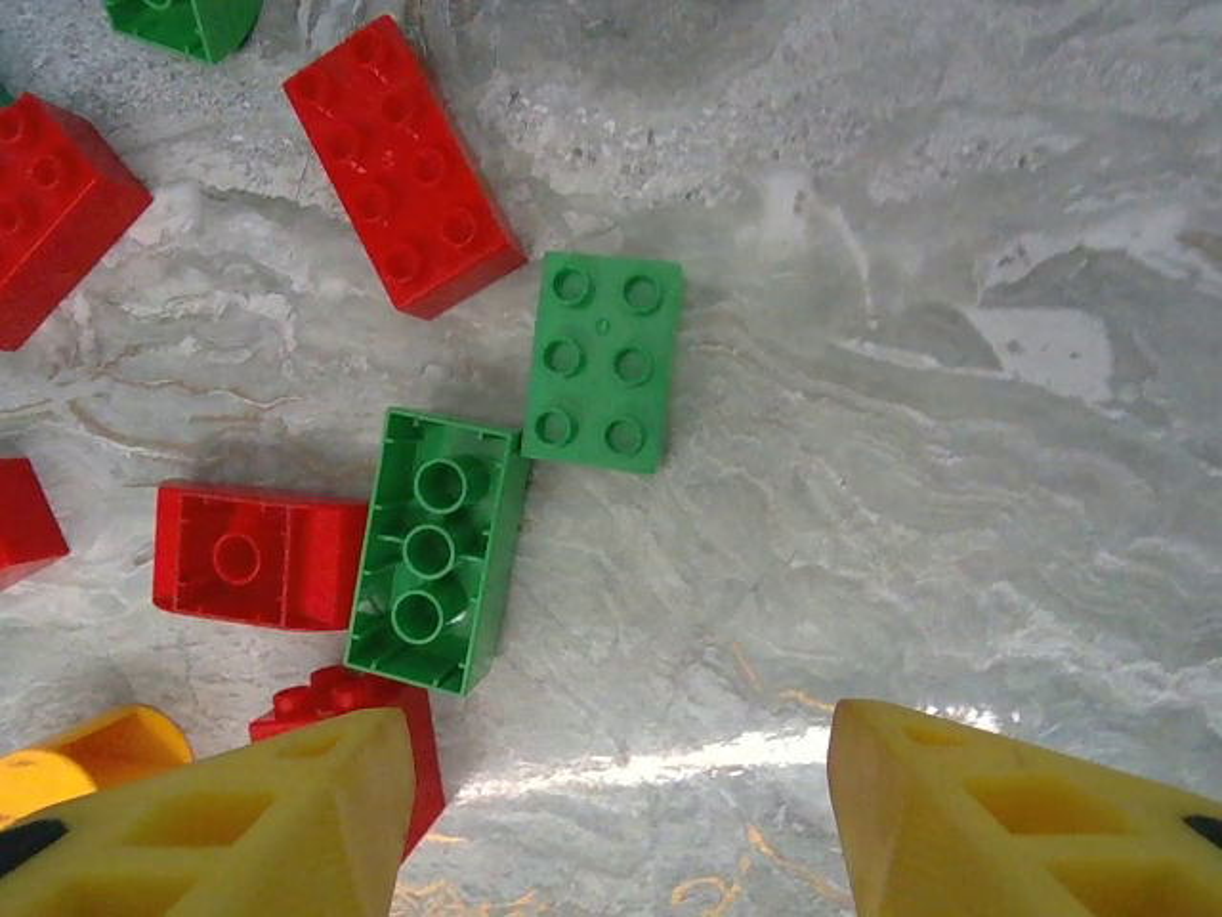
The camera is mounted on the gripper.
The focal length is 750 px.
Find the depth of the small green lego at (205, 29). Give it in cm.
approx. 18.5 cm
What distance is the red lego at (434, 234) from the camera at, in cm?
approx. 17.5 cm
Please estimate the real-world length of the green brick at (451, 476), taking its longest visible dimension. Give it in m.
approx. 0.065 m
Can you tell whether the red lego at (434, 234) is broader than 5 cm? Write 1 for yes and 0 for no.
0
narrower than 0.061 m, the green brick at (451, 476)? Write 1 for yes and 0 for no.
1
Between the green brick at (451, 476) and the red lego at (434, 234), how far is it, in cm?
approx. 5.8 cm
